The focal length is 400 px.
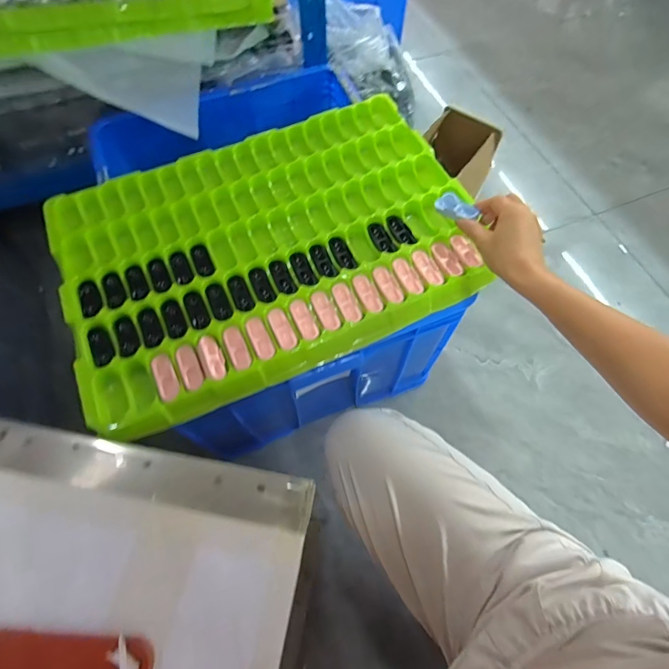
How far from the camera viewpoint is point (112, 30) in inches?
25.03

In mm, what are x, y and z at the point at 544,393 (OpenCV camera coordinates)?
(457, 128, 865)

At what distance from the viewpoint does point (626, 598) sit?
370 mm

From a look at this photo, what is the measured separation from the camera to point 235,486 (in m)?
0.304

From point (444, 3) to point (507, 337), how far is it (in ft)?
5.015

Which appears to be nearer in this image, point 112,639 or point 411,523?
point 112,639

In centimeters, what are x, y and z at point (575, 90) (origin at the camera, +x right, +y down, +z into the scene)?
(83.9, -84.9, 139.0)

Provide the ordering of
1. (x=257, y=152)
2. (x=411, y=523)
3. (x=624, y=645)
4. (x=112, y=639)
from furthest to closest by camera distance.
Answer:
1. (x=257, y=152)
2. (x=411, y=523)
3. (x=624, y=645)
4. (x=112, y=639)

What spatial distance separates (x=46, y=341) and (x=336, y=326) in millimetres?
775

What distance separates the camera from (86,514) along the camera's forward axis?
30.4cm

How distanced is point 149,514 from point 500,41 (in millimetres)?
1848

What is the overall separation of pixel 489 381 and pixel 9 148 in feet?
3.561

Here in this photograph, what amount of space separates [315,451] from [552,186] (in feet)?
3.462

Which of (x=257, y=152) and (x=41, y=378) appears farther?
(x=41, y=378)

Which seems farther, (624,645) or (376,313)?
(376,313)

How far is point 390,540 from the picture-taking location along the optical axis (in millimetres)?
492

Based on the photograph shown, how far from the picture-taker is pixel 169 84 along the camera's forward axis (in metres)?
0.690

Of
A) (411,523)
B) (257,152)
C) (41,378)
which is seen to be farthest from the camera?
(41,378)

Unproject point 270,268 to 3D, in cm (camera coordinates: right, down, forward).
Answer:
(-9.1, -9.5, 56.9)

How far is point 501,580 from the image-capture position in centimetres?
42.4

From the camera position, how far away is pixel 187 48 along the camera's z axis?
664 millimetres

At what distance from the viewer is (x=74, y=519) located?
0.303 m

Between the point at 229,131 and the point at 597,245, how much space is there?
3.214ft
